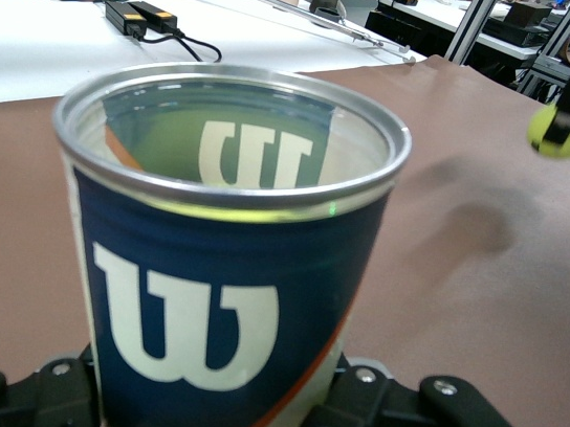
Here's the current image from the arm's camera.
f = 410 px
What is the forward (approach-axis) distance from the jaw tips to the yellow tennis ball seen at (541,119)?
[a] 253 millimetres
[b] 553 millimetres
[a]
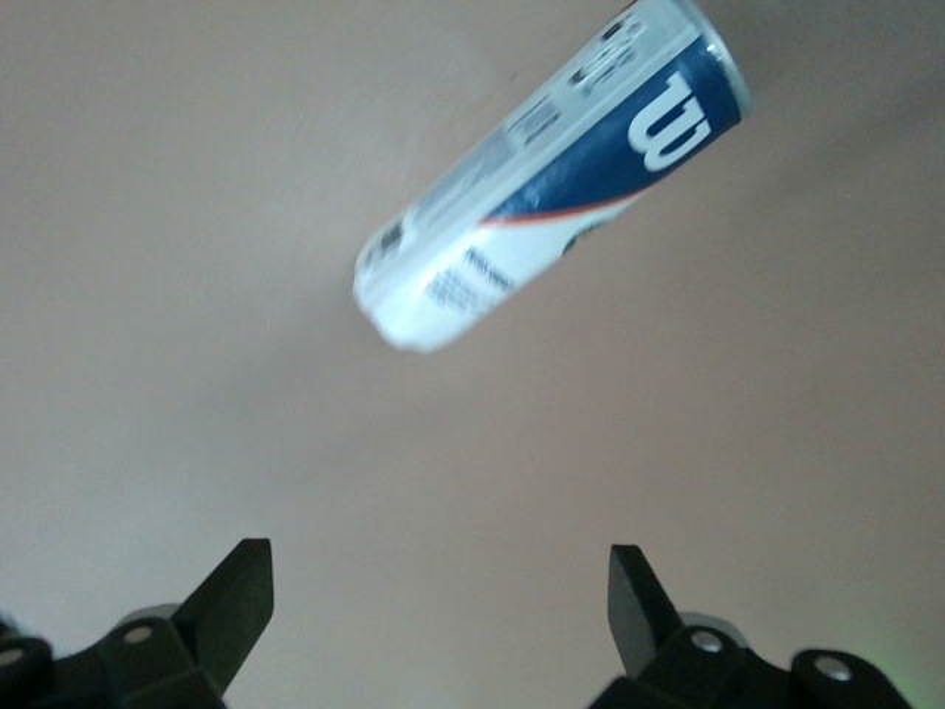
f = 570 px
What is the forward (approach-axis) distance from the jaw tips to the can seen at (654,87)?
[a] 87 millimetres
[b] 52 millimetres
[a]
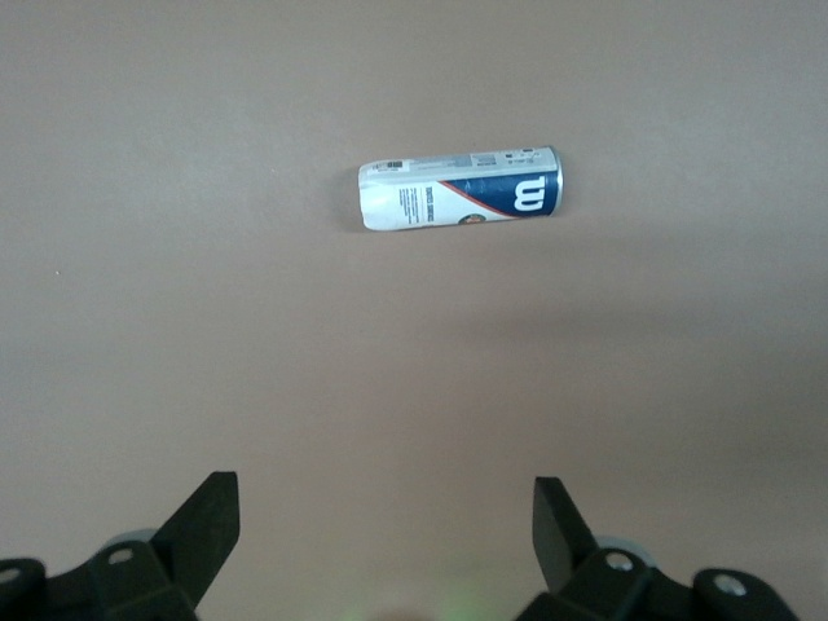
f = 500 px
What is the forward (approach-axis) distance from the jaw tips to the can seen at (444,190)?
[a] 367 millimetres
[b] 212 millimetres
[a]
